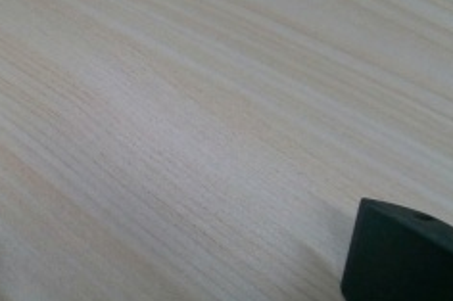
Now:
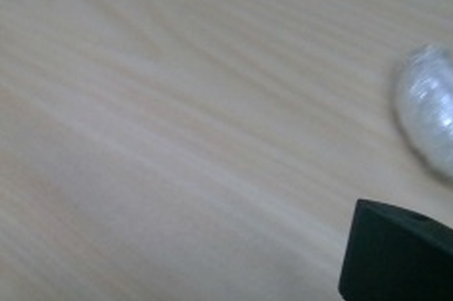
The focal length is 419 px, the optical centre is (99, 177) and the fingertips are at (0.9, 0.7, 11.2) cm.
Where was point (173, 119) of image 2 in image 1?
[246, 31]
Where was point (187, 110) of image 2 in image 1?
[262, 22]
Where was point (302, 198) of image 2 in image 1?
[407, 123]
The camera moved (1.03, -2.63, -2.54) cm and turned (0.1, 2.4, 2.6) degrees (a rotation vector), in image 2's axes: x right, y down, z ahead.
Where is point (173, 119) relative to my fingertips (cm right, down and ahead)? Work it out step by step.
In image 1: (246, 31)
Lens distortion: small
Without the rotation = (246, 31) rotated by (-0.1, -2.4, -2.6) degrees = (220, 28)
Shift in y = 28 − 119 = -91 px
Pixels from centre = 28 − 177 = -149 px
Depth = (focal length × move down − pixels from centre × move ahead) ÷ shift = (419 × (-2.63) − (-149) × (-2.54)) ÷ (-91) = (-1101.97 − 378.46) ÷ (-91) = -1480.43 ÷ (-91) = 16.3 cm
Right of the camera = (x − centre x) × depth ÷ focal length = (173 − 99) × 16.3 ÷ 419 = 2.9 cm
Down from the camera = (y − centre y) × depth ÷ focal length = (119 − 177) × 16.3 ÷ 419 = -2.3 cm
Offset = (right, down, depth) − fingertips = (2.9, -2.3, 16.3) − (0.9, 0.7, 11.2) = (2.0, -3.0, 5.1) cm
Is that point where the fingertips would close? no
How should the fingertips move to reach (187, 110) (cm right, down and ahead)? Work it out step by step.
In image 1: (262, 22)
Lens distortion: small
Without the rotation = (262, 22) rotated by (-0.1, -2.4, -2.6) degrees = (235, 18)
Shift in y = 18 − 110 = -92 px
Pixels from centre = 18 − 177 = -159 px
Depth = (focal length × move down − pixels from centre × move ahead) ÷ shift = (419 × (-2.63) − (-159) × (-2.54)) ÷ (-92) = (-1101.97 − 403.86) ÷ (-92) = -1505.83 ÷ (-92) = 16.4 cm
Right of the camera = (x − centre x) × depth ÷ focal length = (187 − 99) × 16.4 ÷ 419 = 3.4 cm
Down from the camera = (y − centre y) × depth ÷ focal length = (110 − 177) × 16.4 ÷ 419 = -2.6 cm
Offset = (right, down, depth) − fingertips = (3.4, -2.6, 16.4) − (0.9, 0.7, 11.2) = (2.5, -3.3, 5.2) cm
Is that point where the fingertips would close? no
